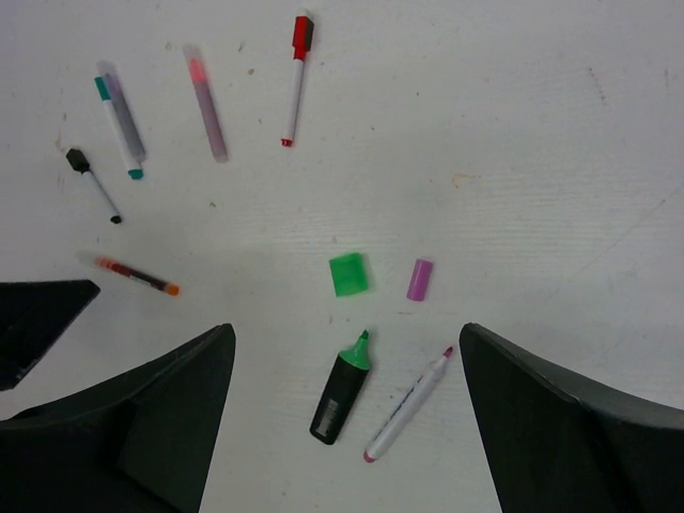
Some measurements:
Query: How far does the green cap located at (347, 271) lie from the point of view of this shot (inches)? Use a full sentence.
Result: The green cap located at (347, 271) has a depth from the camera of 13.0 inches.
Query: After going 3 inches forward, am I still short of the magenta cap located at (423, 266)? Yes or no?
Result: yes
Query: What lateral offset do the fingertips have to make up to be aligned with the magenta cap located at (423, 266) (inches)? Use a full sentence.
Result: The lateral shift required before the jaws line up with the magenta cap located at (423, 266) is 2.2 inches to the right.
